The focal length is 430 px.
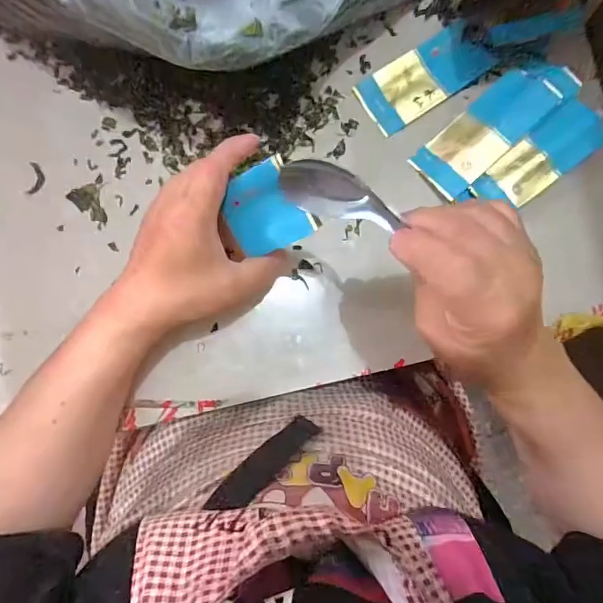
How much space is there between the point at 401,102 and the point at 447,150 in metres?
0.06

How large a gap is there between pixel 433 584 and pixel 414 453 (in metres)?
0.13

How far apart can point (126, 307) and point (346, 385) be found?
208 millimetres

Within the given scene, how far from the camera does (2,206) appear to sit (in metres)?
0.34

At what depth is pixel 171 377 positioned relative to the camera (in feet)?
1.12

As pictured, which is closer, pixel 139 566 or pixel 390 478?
pixel 139 566

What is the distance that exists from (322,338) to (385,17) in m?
0.30

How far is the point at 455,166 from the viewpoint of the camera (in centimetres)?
37.9

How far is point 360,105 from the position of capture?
0.38 metres

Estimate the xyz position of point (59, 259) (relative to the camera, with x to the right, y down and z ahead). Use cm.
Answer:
(-19.4, -3.4, 34.5)

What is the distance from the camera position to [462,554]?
0.25 meters

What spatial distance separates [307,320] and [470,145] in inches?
8.27

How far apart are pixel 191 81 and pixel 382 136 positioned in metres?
0.17

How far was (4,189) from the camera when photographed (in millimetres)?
344

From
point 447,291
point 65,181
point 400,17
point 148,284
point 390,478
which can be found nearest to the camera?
point 447,291

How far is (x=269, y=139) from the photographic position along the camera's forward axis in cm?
37.4

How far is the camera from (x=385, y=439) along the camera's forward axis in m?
0.34

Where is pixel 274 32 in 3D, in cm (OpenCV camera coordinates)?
(-1.8, -17.7, 28.3)

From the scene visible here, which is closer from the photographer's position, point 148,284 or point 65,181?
point 148,284

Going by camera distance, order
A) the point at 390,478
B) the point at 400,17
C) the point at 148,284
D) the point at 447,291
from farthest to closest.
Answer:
the point at 400,17, the point at 390,478, the point at 148,284, the point at 447,291

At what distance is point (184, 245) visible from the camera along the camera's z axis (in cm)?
26.6

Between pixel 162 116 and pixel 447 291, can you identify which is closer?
pixel 447 291

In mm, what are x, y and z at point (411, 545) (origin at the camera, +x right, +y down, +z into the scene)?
(64, 142, 251)
